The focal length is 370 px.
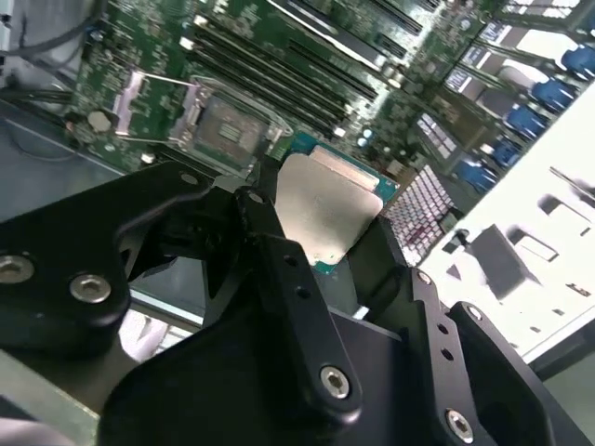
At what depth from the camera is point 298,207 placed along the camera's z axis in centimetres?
14.3

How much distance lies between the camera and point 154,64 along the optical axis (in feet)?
1.063

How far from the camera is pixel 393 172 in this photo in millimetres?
354

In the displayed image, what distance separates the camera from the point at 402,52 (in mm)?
307

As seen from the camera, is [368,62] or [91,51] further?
[91,51]

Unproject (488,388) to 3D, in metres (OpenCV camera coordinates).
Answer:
(0.051, 0.044, 0.096)

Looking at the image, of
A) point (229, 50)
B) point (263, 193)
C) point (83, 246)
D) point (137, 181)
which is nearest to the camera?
point (83, 246)

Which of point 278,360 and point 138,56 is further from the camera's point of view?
point 138,56

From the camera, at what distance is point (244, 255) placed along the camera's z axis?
93mm

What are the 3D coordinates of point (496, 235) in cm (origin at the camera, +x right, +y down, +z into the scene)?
(18.4, 1.3, 33.5)

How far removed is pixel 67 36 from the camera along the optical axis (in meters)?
0.275

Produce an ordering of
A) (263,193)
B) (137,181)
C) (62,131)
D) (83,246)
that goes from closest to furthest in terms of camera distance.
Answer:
(83,246) < (137,181) < (263,193) < (62,131)

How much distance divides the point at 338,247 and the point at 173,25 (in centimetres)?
26.3

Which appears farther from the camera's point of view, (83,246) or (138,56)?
(138,56)

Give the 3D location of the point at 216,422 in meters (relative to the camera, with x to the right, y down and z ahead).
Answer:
(-0.012, 0.031, 0.056)

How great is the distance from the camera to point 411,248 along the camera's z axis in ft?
0.917

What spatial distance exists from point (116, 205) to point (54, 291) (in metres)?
0.028

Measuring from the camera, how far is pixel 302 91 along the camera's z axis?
13.03 inches

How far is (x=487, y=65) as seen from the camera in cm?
31.7

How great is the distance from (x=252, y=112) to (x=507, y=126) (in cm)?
21.1

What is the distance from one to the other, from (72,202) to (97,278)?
0.073ft

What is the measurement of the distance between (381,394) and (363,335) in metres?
0.016

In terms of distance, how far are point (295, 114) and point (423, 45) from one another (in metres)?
0.124
